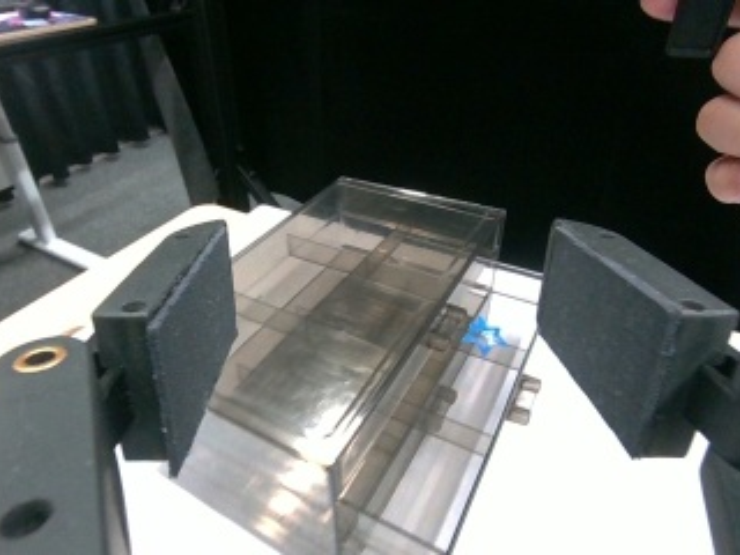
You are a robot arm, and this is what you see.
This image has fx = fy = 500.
### What depth would a depth sensor at the camera report for the point at x=428, y=306?
26.9 centimetres.

### Check if the point at x=368, y=500 is closer to camera than the point at x=225, y=42. (Y/N)
Y.

### Tell me the distance from the camera to the point at x=112, y=354.
6.8 centimetres.

### Please report the distance between the lens and the point at x=139, y=202.
205.1 centimetres.

### What depth does the camera see the point at x=715, y=246 at?
108.1 centimetres.

### Judging from the image, how far is the point at x=112, y=354 from the point at x=139, y=202?
221.1 centimetres.

### Quick one: depth of the point at x=618, y=172?
107.1 centimetres.

